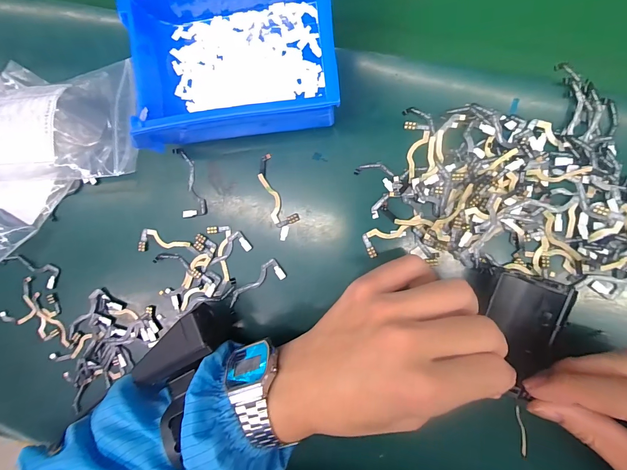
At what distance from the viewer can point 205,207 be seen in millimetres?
258

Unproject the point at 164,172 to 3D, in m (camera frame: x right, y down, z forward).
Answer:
(-0.115, -0.048, 0.259)

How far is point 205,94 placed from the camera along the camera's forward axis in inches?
9.89

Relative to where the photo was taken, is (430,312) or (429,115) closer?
(430,312)

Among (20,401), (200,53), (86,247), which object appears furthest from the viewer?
(20,401)

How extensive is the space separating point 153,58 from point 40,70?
11.6 centimetres

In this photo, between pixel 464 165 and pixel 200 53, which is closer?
pixel 464 165

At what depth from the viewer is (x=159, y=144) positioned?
24.0 cm

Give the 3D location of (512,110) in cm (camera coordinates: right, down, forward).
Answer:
(13.1, -8.2, 22.2)

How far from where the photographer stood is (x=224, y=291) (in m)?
0.259

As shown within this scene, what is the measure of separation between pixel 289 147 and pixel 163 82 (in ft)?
0.327

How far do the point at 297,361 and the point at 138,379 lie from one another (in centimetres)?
12.1

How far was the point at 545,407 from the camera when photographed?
18.9 centimetres

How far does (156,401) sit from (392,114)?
0.258 meters

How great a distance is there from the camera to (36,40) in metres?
0.266

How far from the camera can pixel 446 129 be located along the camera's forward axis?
225 mm

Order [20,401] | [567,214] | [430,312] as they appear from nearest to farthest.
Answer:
1. [430,312]
2. [567,214]
3. [20,401]

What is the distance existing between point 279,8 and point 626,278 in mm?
296

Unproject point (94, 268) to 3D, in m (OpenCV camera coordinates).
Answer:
(-0.180, 0.028, 0.277)

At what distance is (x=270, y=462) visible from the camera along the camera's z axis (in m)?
0.218

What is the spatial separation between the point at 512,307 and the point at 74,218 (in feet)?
1.104

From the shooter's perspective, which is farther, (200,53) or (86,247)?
(86,247)

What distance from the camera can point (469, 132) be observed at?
0.225 metres
